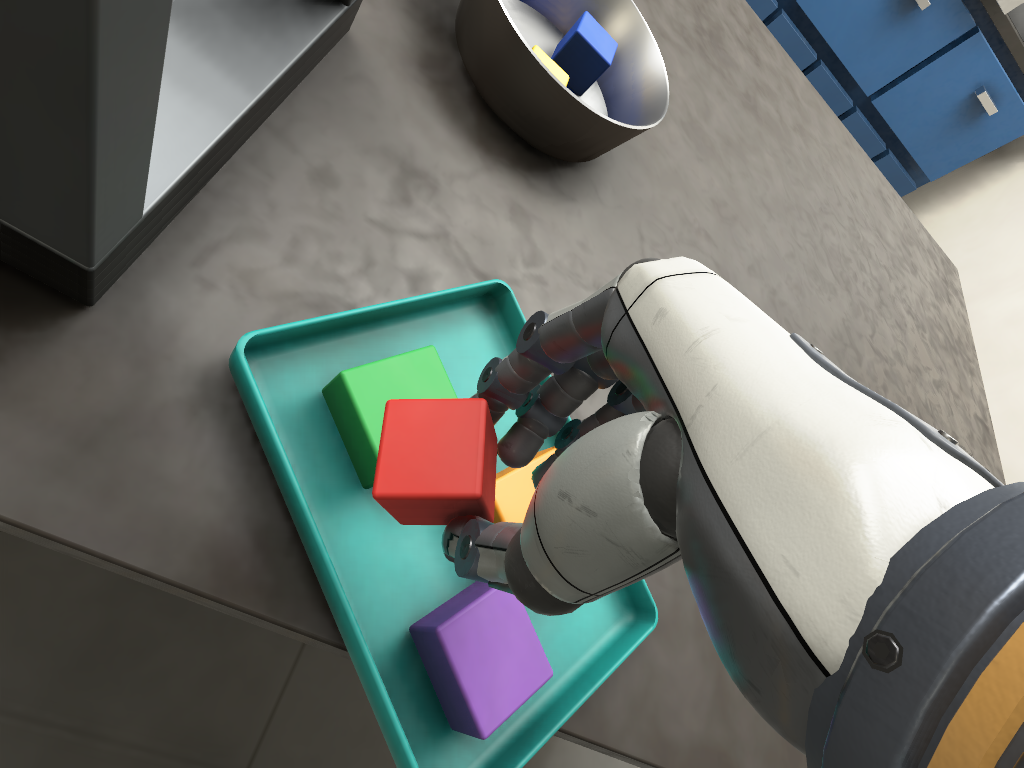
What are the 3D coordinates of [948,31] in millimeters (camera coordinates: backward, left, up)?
(-2204, -1730, 1397)

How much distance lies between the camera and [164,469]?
219 mm

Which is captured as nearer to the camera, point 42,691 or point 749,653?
point 749,653

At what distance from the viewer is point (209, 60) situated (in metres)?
0.249

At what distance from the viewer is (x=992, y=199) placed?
8.680 feet

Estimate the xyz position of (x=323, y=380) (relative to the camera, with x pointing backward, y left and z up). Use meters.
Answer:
(-0.265, 0.090, 0.002)

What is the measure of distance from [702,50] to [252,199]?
0.629 meters

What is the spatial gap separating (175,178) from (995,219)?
341.5cm

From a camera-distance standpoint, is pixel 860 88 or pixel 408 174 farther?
pixel 860 88

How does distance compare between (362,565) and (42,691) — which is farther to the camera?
(42,691)

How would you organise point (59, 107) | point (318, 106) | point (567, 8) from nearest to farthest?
point (59, 107) → point (318, 106) → point (567, 8)

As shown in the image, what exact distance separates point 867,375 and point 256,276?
2.229 ft

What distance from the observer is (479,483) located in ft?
0.547

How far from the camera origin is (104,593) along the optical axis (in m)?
0.807

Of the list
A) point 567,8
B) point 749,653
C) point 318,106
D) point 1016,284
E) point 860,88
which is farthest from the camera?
point 860,88

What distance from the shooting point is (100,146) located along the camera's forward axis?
14.7 centimetres

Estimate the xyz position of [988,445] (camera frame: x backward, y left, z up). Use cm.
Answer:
(-86.1, -73.7, -9.5)

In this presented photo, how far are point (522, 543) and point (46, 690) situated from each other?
0.954 m

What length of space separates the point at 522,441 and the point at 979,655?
15.3 cm

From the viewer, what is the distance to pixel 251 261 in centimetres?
26.6

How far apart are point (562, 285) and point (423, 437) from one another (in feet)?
0.796

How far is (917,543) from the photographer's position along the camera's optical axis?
6.4cm

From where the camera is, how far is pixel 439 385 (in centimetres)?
26.9
